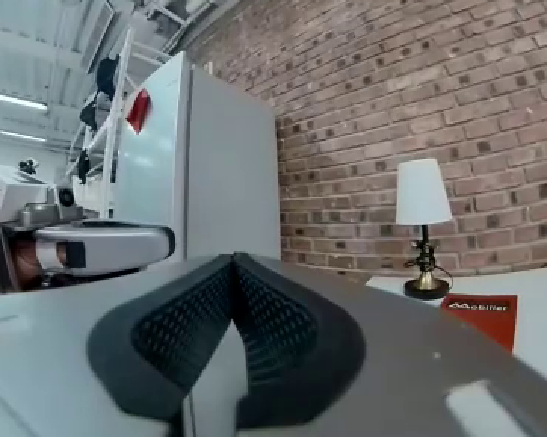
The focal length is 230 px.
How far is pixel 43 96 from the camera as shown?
258.8cm

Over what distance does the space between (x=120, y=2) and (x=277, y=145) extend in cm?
193.5

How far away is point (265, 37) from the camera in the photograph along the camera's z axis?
3.534ft

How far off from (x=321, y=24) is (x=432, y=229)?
1.025 metres

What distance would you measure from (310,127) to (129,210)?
33.23 inches

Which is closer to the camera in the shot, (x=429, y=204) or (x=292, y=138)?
(x=429, y=204)

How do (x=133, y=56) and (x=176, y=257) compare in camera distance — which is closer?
(x=176, y=257)

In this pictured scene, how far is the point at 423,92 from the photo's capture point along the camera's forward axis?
2.256 ft

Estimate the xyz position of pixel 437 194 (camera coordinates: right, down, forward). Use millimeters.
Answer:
(441, -41, 571)

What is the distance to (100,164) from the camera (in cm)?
152.2

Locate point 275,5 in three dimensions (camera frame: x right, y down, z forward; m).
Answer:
(0.066, -1.262, 0.999)

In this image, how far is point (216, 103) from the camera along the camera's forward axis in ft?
2.299

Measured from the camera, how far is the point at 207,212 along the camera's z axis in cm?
69.2

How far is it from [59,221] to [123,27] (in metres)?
2.354

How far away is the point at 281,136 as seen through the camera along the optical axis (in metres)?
1.083

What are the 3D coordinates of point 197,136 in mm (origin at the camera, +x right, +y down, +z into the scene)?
(-233, -244, 640)

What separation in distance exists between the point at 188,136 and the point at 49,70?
12.850 feet

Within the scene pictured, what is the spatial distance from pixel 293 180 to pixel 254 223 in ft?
1.019

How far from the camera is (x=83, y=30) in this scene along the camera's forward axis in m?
1.447

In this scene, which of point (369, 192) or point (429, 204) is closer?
point (429, 204)

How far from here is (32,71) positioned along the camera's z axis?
1864 mm

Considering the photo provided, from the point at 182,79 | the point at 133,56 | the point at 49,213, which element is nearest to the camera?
the point at 49,213

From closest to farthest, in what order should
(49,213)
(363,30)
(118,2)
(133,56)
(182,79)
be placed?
1. (49,213)
2. (182,79)
3. (363,30)
4. (133,56)
5. (118,2)
